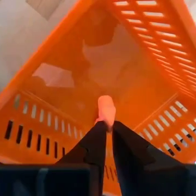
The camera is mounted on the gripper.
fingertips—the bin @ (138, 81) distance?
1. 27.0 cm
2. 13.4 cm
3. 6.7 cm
3
